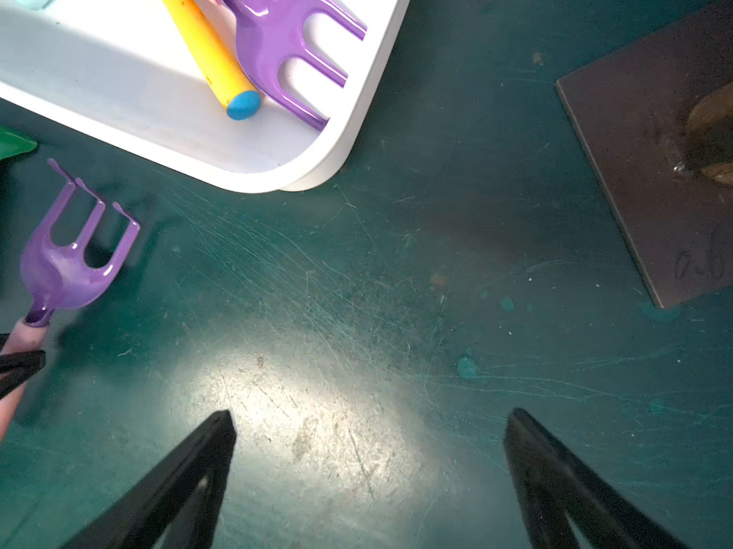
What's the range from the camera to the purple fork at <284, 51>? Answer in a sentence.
Seen from the camera, the purple fork at <284, 51> lies at a depth of 20.4 cm.
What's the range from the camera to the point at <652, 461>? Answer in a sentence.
Seen from the camera, the point at <652, 461> lies at a depth of 19.1 cm.
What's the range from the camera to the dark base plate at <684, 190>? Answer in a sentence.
Seen from the camera, the dark base plate at <684, 190> lies at a depth of 18.5 cm.
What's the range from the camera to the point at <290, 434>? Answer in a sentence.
Seen from the camera, the point at <290, 434> lies at a depth of 22.0 cm.
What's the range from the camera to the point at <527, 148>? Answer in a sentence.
Seen from the camera, the point at <527, 148> lies at a depth of 19.8 cm.
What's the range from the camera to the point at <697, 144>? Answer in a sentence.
Seen from the camera, the point at <697, 144> lies at a depth of 17.7 cm.
